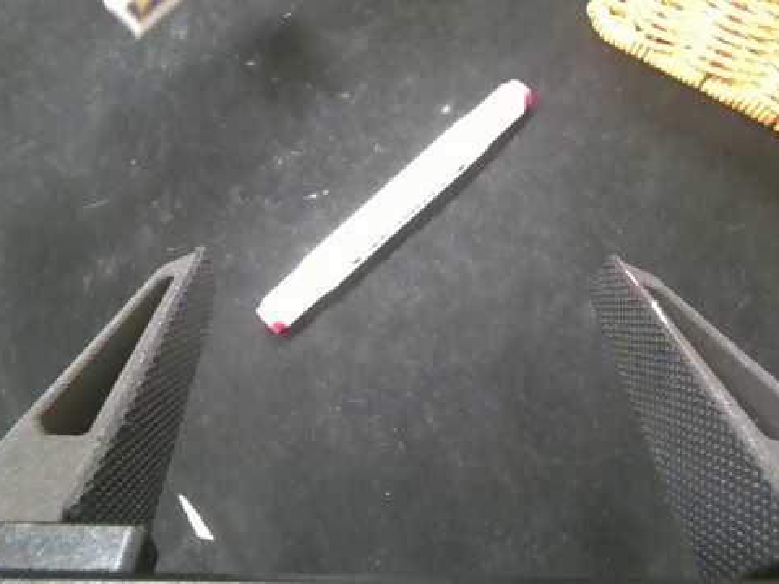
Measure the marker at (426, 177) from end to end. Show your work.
True size ≈ 15.0 cm
Opposite edges: (265, 321), (527, 88)
Size in the image = sqrt((527 - 265)^2 + (321 - 88)^2) = 351 px
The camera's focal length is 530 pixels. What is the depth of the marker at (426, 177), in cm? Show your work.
Depth = focal length * true size / size in the image = 530 * 15.0 / 351 = 22.6 cm
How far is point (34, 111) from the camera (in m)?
0.32
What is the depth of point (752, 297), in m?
0.19
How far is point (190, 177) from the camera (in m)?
0.27
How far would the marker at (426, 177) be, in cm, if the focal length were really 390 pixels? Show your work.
Depth = focal length * true size / size in the image = 390 * 15.0 / 351 = 16.7 cm
